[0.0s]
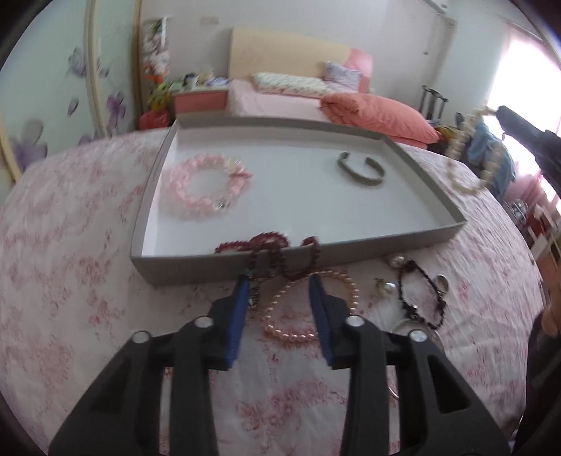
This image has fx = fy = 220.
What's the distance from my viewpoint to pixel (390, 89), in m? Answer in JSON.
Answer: {"estimate_m": 2.034}
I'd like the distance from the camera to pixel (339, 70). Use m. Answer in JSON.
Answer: {"estimate_m": 1.626}
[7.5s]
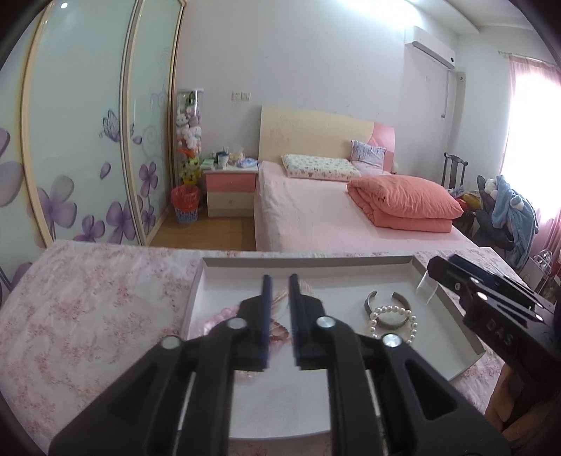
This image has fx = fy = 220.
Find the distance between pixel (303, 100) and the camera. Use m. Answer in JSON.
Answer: {"estimate_m": 1.834}
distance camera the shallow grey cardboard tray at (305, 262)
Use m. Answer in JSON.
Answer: {"estimate_m": 0.284}
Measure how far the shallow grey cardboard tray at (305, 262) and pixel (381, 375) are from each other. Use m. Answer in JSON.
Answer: {"estimate_m": 0.230}
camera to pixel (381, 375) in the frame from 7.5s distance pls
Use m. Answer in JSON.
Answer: {"estimate_m": 0.053}
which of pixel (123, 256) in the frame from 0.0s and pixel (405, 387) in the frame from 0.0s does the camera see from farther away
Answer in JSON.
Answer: {"estimate": "pixel (123, 256) in the frame from 0.0s"}
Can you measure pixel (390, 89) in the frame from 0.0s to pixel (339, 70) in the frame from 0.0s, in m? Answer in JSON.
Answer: {"estimate_m": 0.935}
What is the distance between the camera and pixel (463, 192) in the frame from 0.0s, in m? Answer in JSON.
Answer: {"estimate_m": 0.325}
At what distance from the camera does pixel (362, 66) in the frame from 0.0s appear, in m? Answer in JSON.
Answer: {"estimate_m": 1.698}
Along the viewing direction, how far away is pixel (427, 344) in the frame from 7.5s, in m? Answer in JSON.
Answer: {"estimate_m": 0.193}
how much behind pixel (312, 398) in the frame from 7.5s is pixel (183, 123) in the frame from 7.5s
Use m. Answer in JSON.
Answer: {"estimate_m": 1.449}
